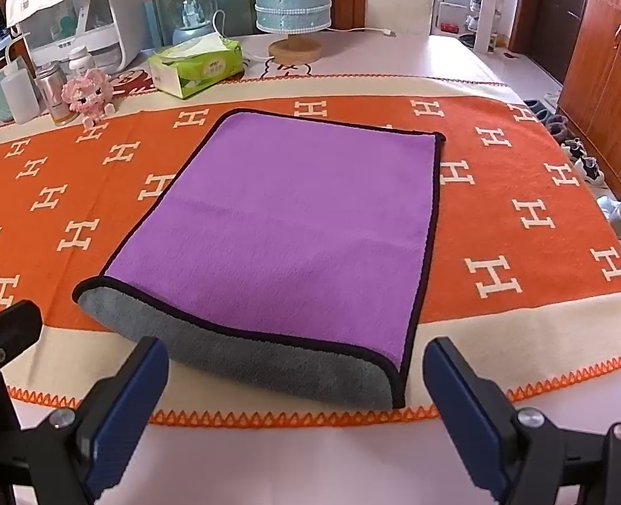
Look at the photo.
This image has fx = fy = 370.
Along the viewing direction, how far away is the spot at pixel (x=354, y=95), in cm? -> It's about 52.9 centimeters away.
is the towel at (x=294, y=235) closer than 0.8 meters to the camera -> yes
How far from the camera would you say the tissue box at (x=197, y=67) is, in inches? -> About 20.2 inches.
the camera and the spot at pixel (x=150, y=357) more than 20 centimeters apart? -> no
